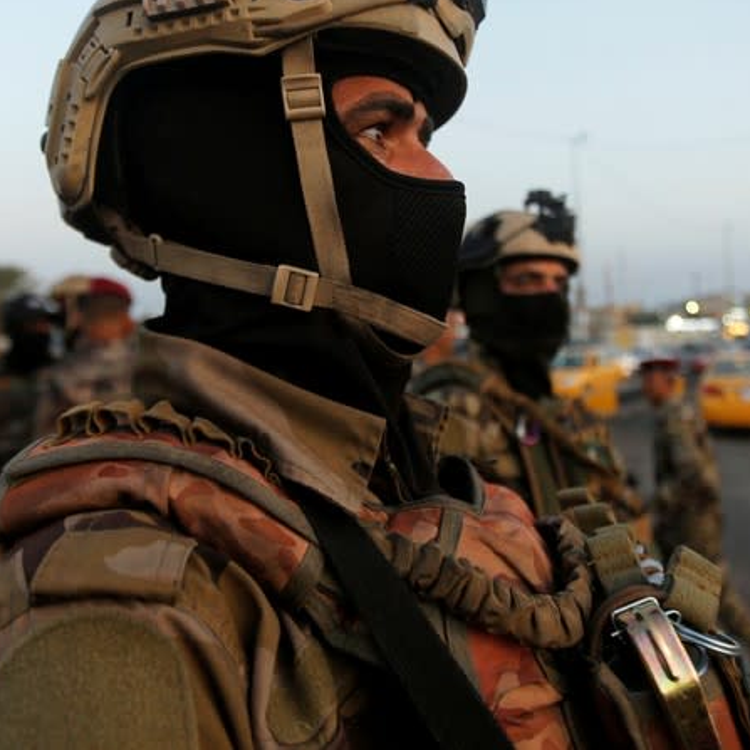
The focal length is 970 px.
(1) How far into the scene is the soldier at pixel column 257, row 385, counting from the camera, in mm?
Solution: Approximately 641 mm.
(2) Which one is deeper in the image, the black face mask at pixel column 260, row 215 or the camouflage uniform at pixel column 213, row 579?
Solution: Farther: the black face mask
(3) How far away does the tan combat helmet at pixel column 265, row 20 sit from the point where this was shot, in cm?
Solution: About 63.9 cm from the camera.
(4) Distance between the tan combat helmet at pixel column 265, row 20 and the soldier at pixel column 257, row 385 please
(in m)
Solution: Roughly 0.241 m.
